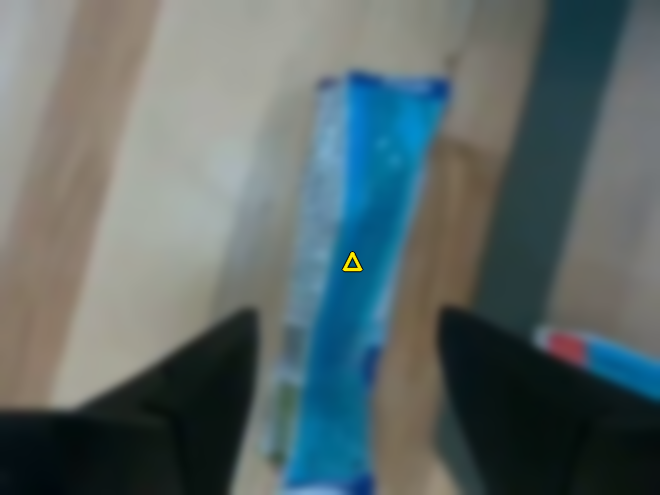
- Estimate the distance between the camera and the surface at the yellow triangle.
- ~125 millimeters.
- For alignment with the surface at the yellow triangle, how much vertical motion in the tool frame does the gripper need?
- Up by 10 millimeters.
